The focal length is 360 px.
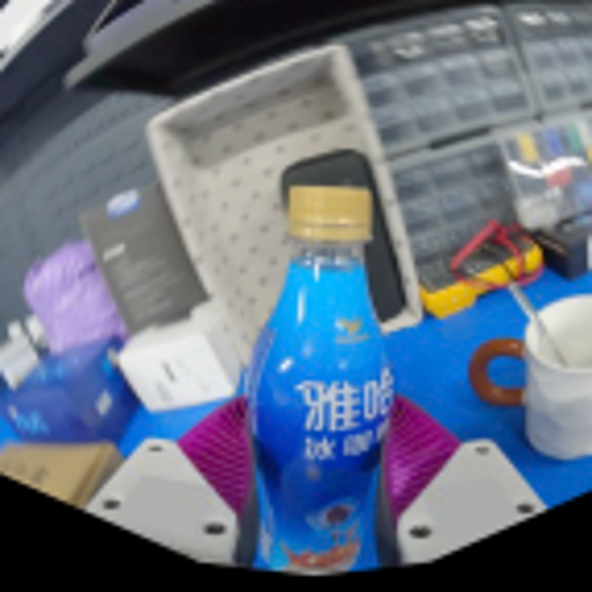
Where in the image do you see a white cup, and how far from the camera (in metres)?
(577, 374), 0.151 metres

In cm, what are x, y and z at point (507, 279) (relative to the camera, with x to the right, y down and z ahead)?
(26.3, -1.4, 39.9)

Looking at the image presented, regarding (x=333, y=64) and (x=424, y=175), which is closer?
(x=333, y=64)

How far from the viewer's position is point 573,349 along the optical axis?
0.675ft

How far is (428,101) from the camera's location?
1.362 feet

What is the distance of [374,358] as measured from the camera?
106mm

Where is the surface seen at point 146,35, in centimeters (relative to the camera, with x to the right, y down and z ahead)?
(-17.5, -28.3, 30.0)

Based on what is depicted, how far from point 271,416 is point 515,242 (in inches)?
17.76

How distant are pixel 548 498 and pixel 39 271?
73.8 centimetres

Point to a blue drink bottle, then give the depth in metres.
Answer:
(320,366), 0.101 metres

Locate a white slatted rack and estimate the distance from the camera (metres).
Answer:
[267,167], 0.457 metres

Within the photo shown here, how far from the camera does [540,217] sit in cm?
39.8

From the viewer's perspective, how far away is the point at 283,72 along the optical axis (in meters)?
0.349

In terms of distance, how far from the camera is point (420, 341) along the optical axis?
1.331 ft

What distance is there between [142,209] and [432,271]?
407 millimetres

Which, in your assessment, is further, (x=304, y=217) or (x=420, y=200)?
(x=420, y=200)

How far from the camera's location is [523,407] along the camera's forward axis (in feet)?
0.829

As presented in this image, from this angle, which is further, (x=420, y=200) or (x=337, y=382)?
(x=420, y=200)

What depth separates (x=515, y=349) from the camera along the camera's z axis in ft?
0.725

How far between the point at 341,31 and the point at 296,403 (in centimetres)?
64.3
